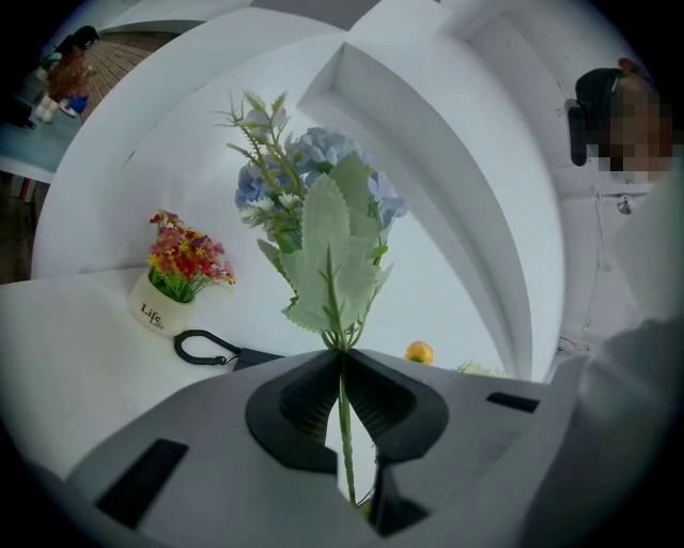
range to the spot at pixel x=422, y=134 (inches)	12.9
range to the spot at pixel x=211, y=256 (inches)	8.9
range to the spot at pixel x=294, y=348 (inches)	14.0
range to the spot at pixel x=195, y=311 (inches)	11.3
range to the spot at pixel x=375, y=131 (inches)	15.0
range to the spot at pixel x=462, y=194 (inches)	15.7
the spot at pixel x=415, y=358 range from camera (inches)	7.0
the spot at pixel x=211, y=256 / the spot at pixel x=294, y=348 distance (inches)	10.6
